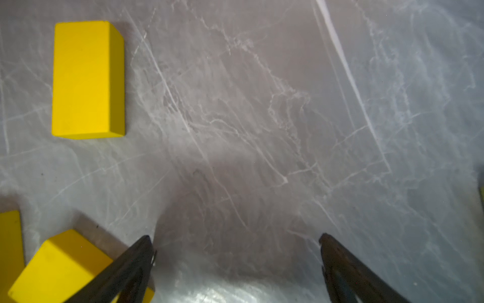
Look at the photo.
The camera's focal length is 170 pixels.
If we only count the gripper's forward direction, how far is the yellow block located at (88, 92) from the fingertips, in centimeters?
Approx. 3.5 cm.

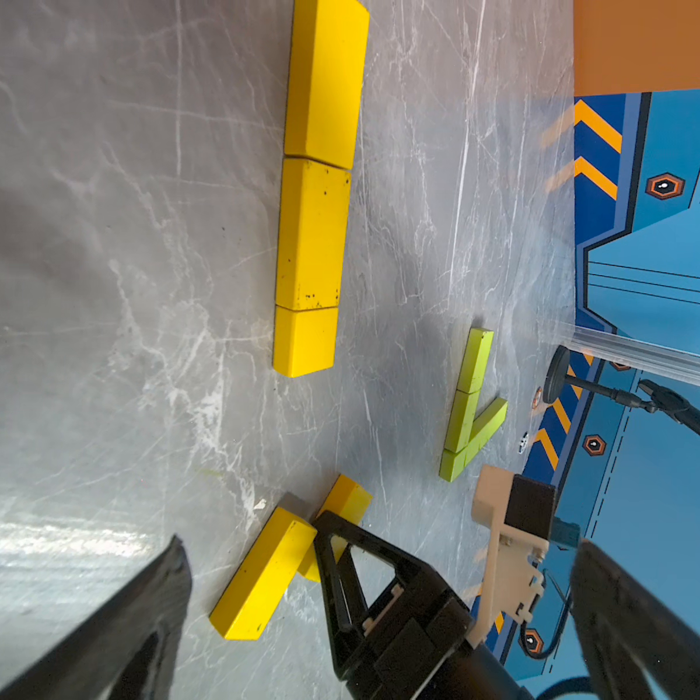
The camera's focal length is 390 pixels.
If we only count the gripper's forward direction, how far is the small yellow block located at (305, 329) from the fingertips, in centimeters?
Approx. 10.5 cm.

